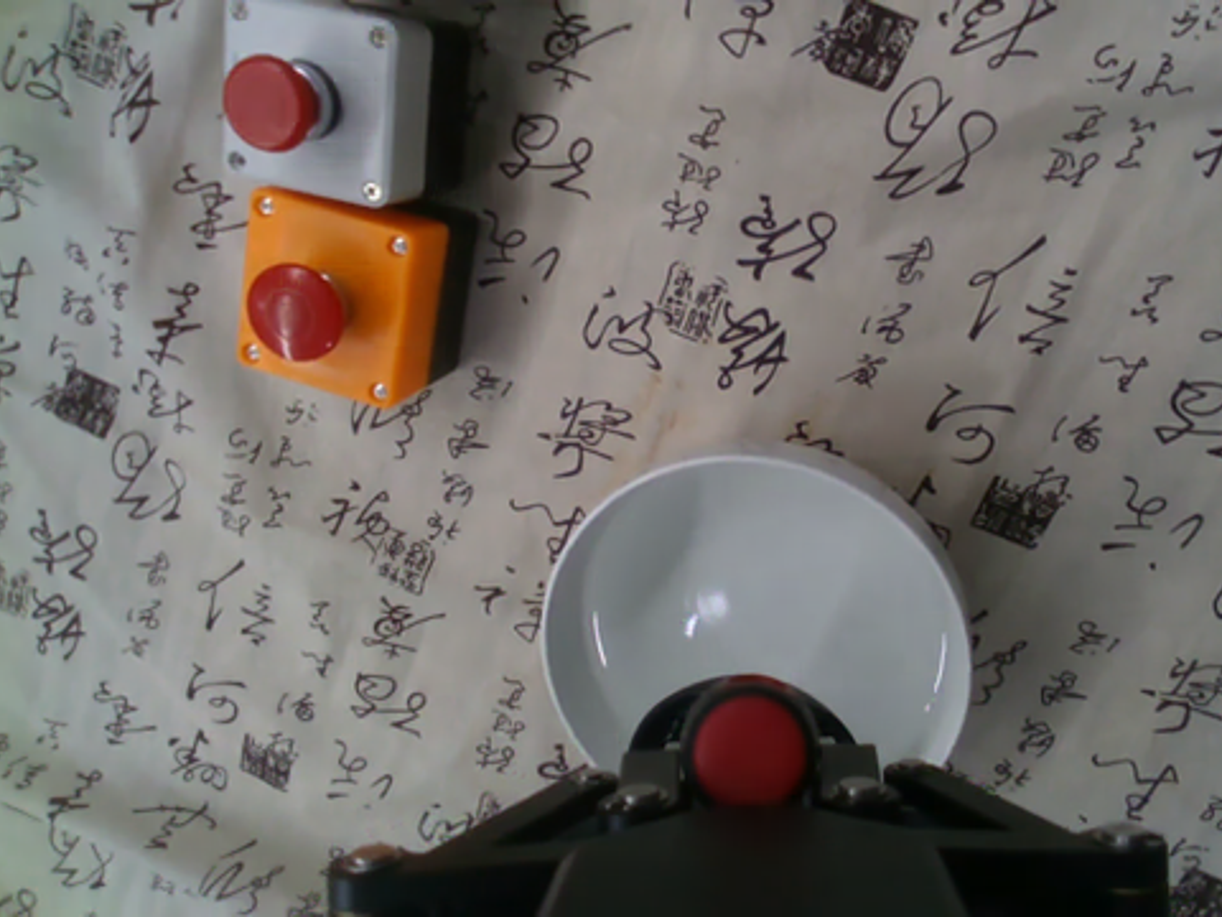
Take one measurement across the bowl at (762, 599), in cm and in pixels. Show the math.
Physical size ≈ 17.7 cm
Edge pixels: (543, 609), (960, 603)
Size in pixels = √((960 − 543)² + (609 − 603)²) = 417 px
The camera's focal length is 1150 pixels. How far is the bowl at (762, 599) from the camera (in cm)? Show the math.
Depth = focal length × physical size ÷ size in pixels = 1150 × 17.7 ÷ 417 = 48.8 cm
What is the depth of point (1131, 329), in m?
0.484
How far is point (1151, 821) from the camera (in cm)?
55.7
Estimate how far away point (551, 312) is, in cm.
53.1
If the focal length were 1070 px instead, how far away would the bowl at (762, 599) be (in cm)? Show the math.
Depth = focal length × physical size ÷ size in pixels = 1070 × 17.7 ÷ 417 = 45.4 cm
